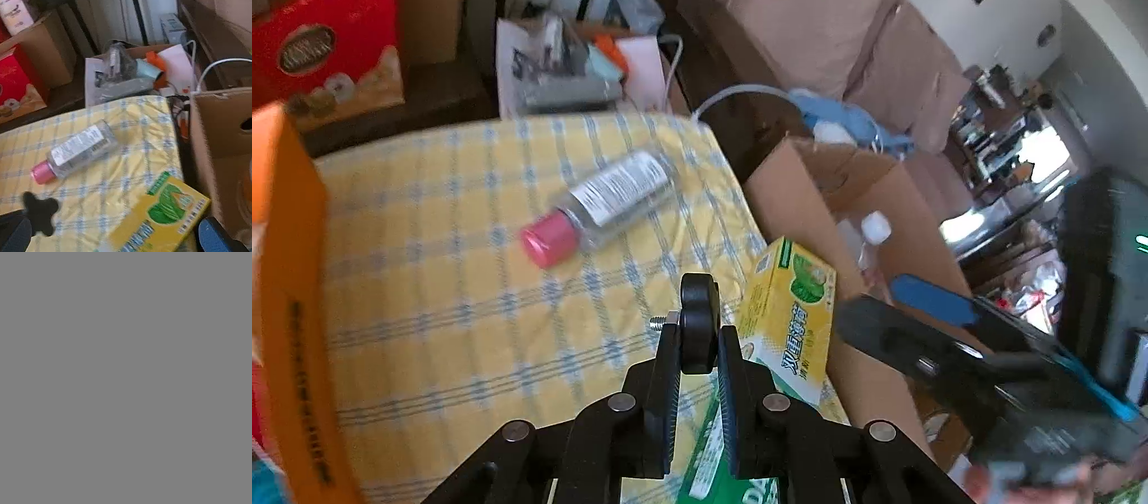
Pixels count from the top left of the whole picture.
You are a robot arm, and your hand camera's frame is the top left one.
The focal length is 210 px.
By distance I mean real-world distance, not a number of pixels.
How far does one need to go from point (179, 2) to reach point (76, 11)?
0.461 meters

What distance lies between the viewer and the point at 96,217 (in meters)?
0.223

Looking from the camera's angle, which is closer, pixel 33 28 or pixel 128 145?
pixel 128 145

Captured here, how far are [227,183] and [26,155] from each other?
33.1 centimetres

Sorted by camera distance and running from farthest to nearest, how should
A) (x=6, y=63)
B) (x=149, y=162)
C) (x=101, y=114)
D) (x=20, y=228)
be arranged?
1. (x=6, y=63)
2. (x=101, y=114)
3. (x=149, y=162)
4. (x=20, y=228)

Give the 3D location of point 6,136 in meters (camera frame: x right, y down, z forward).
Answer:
(-0.237, 0.013, 0.362)

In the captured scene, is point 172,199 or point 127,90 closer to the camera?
point 172,199

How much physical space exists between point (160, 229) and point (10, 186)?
24.4 centimetres

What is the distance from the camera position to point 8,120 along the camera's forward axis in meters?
0.697

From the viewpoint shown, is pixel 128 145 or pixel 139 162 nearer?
pixel 139 162

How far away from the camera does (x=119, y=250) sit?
0.507ft

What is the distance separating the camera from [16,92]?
0.620 meters

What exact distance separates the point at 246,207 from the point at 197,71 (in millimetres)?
503

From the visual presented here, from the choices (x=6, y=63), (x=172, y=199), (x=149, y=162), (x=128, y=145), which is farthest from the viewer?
(x=6, y=63)

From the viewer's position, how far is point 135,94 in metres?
0.561

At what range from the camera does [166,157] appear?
0.255 meters

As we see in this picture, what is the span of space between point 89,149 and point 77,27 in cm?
80.1

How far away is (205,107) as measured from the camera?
0.243 meters

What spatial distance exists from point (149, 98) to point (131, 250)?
23.9 cm

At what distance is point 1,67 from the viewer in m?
0.539

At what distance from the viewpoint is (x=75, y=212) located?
0.232m

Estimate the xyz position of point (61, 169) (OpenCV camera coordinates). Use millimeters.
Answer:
(-83, 56, 254)

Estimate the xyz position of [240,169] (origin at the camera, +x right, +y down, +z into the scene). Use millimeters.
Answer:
(189, 65, 298)
